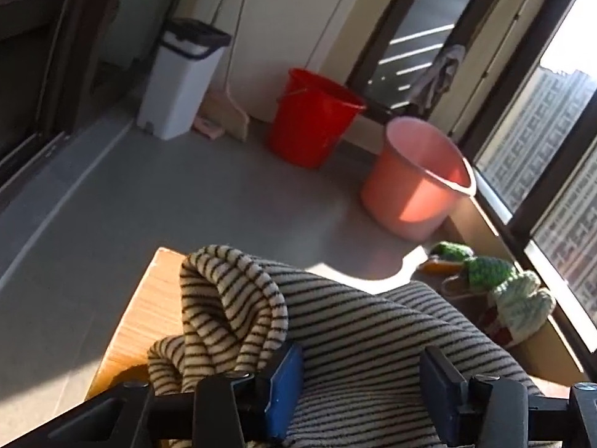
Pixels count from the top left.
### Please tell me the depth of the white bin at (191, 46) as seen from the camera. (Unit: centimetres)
128.1 cm

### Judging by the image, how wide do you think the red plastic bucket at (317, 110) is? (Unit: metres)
0.275 m

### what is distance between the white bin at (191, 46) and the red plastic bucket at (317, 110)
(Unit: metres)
0.567 m

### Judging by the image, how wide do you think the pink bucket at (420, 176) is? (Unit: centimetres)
34.5 cm

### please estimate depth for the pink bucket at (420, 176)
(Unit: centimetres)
161.5 cm

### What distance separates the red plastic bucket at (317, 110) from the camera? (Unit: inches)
66.7 in

